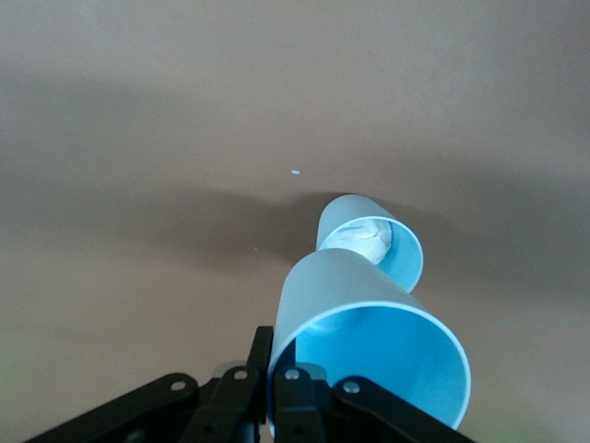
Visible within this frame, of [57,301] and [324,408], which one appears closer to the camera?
[324,408]

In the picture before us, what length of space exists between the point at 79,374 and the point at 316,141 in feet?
1.17

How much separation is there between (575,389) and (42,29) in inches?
24.89

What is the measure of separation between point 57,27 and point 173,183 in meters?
0.14

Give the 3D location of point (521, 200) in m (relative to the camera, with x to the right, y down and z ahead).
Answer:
(0.203, -0.022, 0.322)

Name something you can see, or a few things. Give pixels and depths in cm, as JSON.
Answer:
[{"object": "standing cup", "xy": [374, 245], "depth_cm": 29.0}, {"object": "held cup", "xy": [368, 337], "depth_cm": 21.2}]

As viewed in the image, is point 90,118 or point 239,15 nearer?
point 239,15

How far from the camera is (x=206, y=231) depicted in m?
0.33

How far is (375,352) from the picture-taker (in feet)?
0.67

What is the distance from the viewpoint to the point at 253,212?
0.32m

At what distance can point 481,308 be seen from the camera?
0.37 metres

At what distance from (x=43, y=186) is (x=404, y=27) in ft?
1.07

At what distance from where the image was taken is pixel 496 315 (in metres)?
0.37

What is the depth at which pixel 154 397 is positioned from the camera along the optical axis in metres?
0.10

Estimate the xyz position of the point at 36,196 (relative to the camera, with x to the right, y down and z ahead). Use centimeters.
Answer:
(-23.0, -2.6, 31.1)

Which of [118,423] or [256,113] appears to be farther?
[256,113]

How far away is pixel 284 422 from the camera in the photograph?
3.47 inches

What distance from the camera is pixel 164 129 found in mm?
292
